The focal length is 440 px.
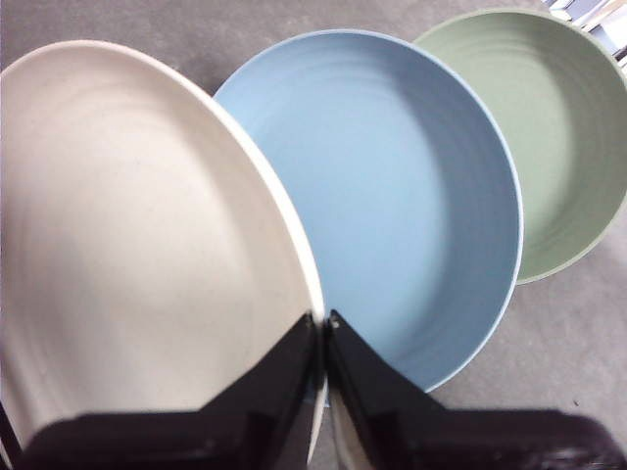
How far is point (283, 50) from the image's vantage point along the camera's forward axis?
0.247 m

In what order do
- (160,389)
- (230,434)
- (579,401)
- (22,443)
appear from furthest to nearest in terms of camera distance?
1. (579,401)
2. (22,443)
3. (160,389)
4. (230,434)

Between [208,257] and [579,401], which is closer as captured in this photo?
[208,257]

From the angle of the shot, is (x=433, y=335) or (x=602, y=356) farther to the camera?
(x=602, y=356)

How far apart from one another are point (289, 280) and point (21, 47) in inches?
12.67

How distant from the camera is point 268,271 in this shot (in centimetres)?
14.8

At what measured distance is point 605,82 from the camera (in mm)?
301

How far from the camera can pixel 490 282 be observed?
0.214 metres

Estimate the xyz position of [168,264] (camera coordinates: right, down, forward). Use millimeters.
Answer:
(-58, 11, 170)

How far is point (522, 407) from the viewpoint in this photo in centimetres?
38.0

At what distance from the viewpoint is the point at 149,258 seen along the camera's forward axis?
0.569 feet

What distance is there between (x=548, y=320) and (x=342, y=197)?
0.300m

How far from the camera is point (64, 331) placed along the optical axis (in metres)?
0.202

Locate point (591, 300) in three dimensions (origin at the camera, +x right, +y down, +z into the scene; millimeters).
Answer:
(295, 70, 489)

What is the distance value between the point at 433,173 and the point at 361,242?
0.055m

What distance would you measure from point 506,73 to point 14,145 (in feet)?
1.050

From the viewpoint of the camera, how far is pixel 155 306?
17.7cm

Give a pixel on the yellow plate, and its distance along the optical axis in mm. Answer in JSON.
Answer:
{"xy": [146, 244], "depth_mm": 172}
